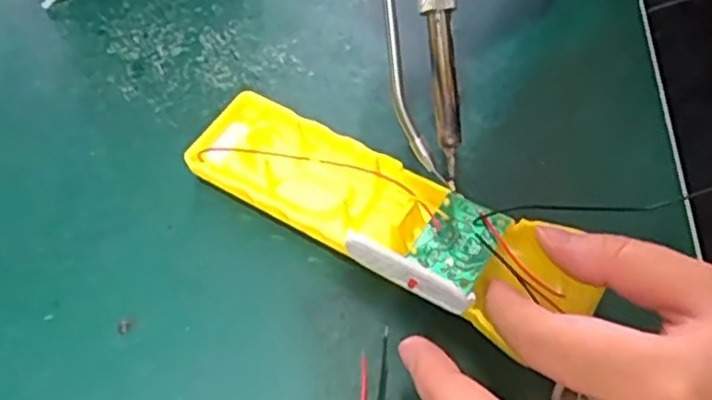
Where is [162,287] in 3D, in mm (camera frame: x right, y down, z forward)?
(-75, 34, 271)

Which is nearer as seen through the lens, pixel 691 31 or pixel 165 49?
pixel 165 49

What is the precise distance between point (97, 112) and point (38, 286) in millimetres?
84

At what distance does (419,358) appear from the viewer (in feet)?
0.715

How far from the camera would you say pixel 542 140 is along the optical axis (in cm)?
29.9

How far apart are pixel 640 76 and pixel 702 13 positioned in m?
0.125

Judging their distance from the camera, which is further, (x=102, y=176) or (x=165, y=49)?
(x=165, y=49)

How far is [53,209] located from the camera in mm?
290

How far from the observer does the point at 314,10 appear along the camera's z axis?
34.4 centimetres

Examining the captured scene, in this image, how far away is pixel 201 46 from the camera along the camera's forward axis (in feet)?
1.087

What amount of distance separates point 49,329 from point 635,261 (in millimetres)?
209

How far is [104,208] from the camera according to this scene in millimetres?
290

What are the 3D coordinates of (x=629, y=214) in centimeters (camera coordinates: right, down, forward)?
(10.3, 0.5, 26.4)

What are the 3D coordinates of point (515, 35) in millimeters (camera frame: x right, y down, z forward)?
(77, -79, 337)

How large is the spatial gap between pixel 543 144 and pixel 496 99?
32 mm

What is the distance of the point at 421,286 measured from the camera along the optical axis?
9.58 inches

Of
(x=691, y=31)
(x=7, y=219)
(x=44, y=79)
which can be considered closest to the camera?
(x=7, y=219)

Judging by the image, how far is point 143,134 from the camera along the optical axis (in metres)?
0.306

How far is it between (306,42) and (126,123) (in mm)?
91

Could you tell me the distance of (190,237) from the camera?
11.07 inches

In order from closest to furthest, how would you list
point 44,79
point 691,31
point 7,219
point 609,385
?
1. point 609,385
2. point 7,219
3. point 44,79
4. point 691,31

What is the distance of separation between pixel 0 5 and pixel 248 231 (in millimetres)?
175

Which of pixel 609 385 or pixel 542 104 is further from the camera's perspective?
pixel 542 104
